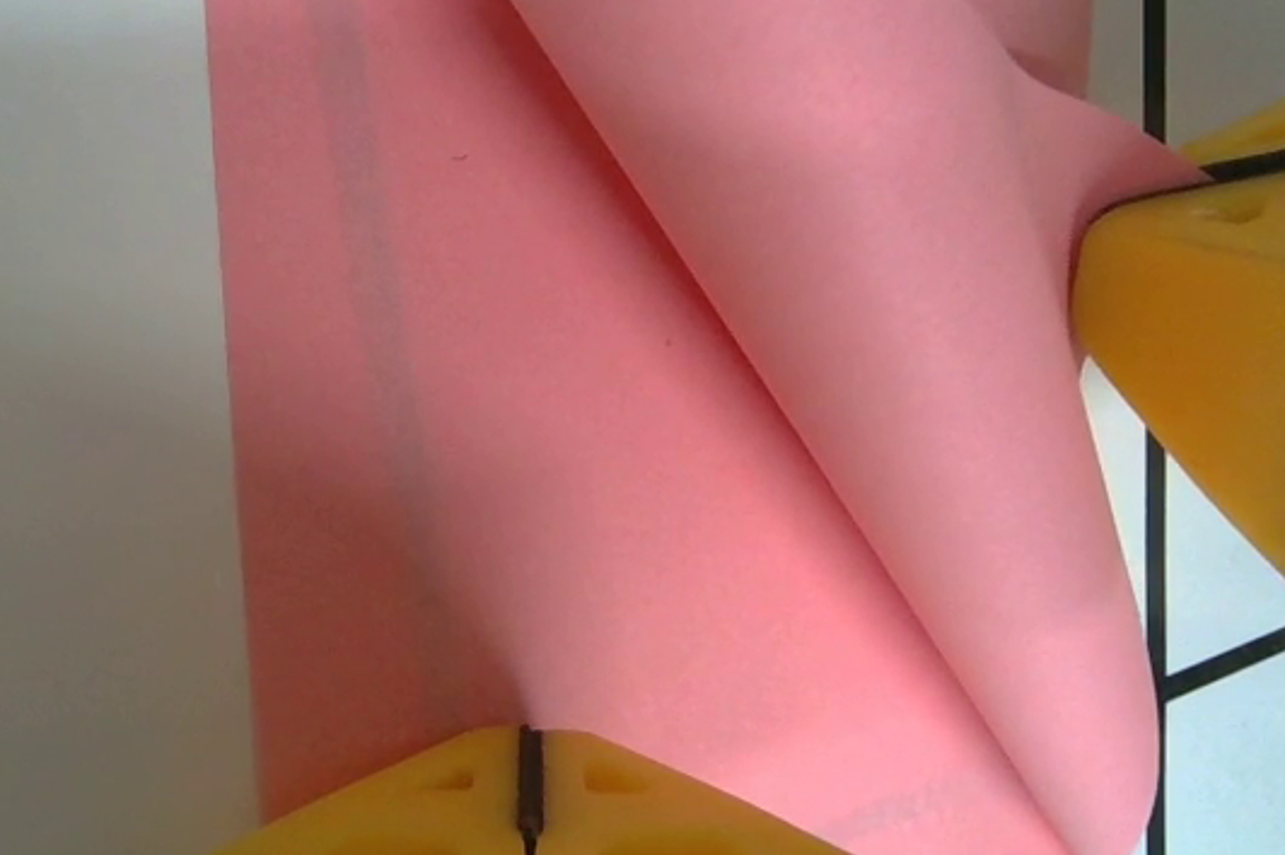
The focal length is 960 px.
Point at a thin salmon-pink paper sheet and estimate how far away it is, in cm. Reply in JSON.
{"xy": [663, 182], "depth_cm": 8.1}
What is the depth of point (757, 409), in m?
0.10
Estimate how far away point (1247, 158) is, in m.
0.09
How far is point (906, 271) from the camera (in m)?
0.08
